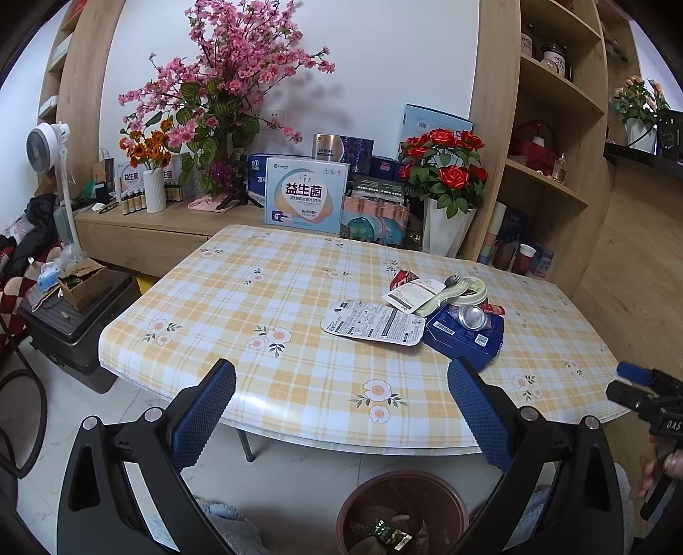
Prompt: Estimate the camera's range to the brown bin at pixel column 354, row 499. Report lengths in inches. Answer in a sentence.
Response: The camera is separated from the brown bin at pixel column 354, row 499 by 14.4 inches.

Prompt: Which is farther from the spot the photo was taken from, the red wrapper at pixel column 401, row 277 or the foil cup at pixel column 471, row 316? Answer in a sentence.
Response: Of the red wrapper at pixel column 401, row 277 and the foil cup at pixel column 471, row 316, the one with the larger depth is the red wrapper.

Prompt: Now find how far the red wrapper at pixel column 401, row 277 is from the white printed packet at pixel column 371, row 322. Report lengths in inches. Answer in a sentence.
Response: As the crow flies, the white printed packet at pixel column 371, row 322 to the red wrapper at pixel column 401, row 277 is 5.1 inches.

